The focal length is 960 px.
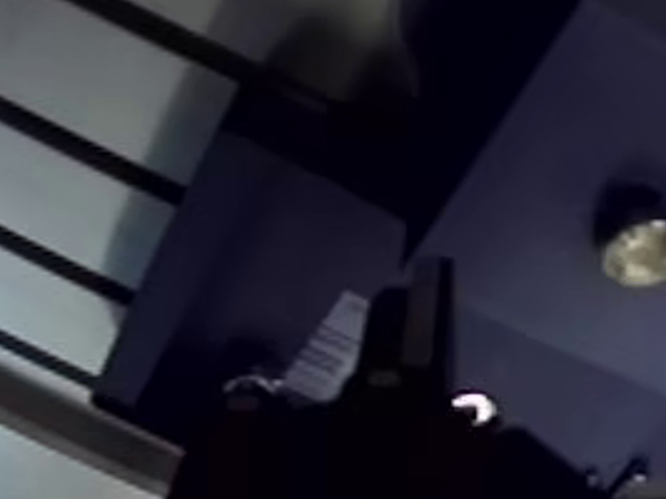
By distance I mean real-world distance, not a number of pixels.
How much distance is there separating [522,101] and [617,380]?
157mm

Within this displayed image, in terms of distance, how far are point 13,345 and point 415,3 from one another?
0.695ft

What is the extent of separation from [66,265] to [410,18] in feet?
0.517

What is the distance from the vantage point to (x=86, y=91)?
27.6 cm

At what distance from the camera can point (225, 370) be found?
32.0 centimetres

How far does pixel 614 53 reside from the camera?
16.9 cm

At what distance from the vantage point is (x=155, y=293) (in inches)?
10.85

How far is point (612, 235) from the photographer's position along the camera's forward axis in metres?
0.185

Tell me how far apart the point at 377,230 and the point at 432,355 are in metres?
0.145

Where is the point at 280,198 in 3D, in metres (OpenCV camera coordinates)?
(-0.013, -0.013, 0.248)

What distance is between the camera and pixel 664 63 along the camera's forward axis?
0.552ft

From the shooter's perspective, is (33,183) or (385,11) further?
(33,183)

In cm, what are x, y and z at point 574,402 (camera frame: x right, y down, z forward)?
(8.0, 5.2, 31.3)

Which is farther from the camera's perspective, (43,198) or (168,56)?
(43,198)

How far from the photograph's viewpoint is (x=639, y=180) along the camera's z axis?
184mm

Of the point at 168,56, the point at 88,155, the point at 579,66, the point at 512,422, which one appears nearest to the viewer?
the point at 579,66

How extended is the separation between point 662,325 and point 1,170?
20.9 centimetres

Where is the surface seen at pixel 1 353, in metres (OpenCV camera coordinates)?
(-0.129, 0.041, 0.355)

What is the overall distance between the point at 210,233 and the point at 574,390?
0.134 metres

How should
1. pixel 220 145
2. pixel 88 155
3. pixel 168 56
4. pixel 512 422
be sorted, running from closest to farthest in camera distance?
1. pixel 220 145
2. pixel 168 56
3. pixel 88 155
4. pixel 512 422

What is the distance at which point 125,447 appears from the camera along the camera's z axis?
368mm

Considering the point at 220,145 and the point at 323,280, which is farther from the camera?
the point at 323,280

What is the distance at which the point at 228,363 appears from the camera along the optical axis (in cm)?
31.9
